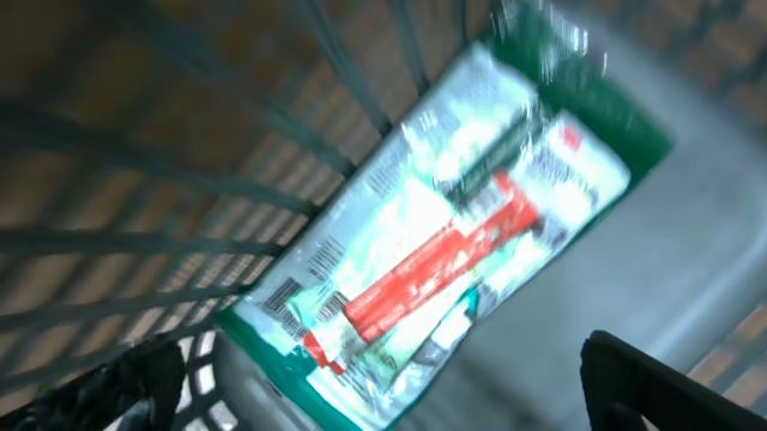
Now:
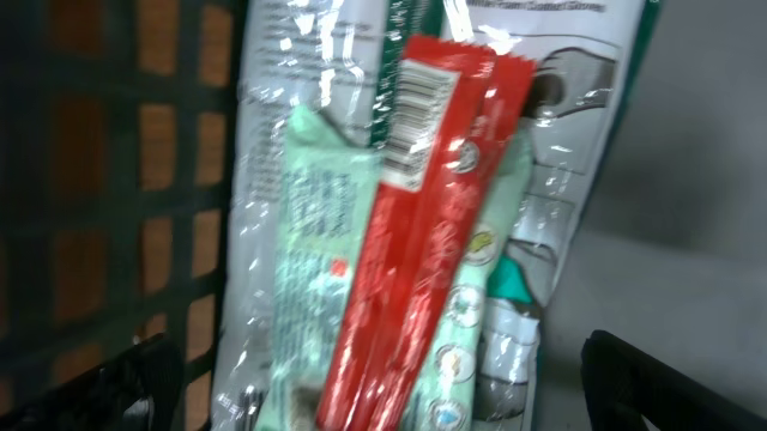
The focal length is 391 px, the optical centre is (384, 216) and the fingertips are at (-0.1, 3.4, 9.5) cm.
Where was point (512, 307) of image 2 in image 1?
[464, 311]
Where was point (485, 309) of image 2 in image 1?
[453, 305]
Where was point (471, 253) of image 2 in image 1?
[468, 273]
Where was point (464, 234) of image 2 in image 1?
[471, 263]
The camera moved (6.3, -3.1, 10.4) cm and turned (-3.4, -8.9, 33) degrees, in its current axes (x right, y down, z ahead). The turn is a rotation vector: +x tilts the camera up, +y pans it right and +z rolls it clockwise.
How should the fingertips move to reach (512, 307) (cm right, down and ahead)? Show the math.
Same point in image 1: (464, 311)
Lens distortion: small
With the camera's turn undone = (464, 311) rotated by (3.4, 8.9, -33) degrees = (561, 214)
Parallax in y = 214 - 307 = -93 px
Pixels from centre = 214 - 216 = -2 px
Depth = (focal length * move down - pixels from centre * move ahead) / parallax = (391 * (-3.1) - (-2) * 10.4) / (-93) = (-1212.1 - (-20.8)) / (-93) = -1191.3 / (-93) = 12.8 cm
Right of the camera = (x - centre x) * depth / focal length = (512 - 384) * 12.8 / 391 = 4.2 cm
Down from the camera = (y - centre y) * depth / focal length = (307 - 216) * 12.8 / 391 = 3.0 cm
Offset = (right, down, depth) - fingertips = (4.2, 3.0, 12.8) - (-0.1, 3.4, 9.5) = (4.3, -0.4, 3.3) cm
Between the fingers? no
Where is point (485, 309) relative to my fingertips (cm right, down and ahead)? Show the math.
Same point in image 1: (453, 305)
Lens distortion: small
With the camera's turn undone = (453, 305) rotated by (3.4, 8.9, -33) degrees = (547, 215)
Parallax in y = 215 - 309 = -94 px
Pixels from centre = 215 - 216 = -1 px
Depth = (focal length * move down - pixels from centre * move ahead) / parallax = (391 * (-3.1) - (-1) * 10.4) / (-94) = (-1212.1 - (-10.4)) / (-94) = -1201.7 / (-94) = 12.8 cm
Right of the camera = (x - centre x) * depth / focal length = (485 - 384) * 12.8 / 391 = 3.3 cm
Down from the camera = (y - centre y) * depth / focal length = (309 - 216) * 12.8 / 391 = 3.0 cm
Offset = (right, down, depth) - fingertips = (3.3, 3.0, 12.8) - (-0.1, 3.4, 9.5) = (3.4, -0.4, 3.3) cm
Between the fingers? no
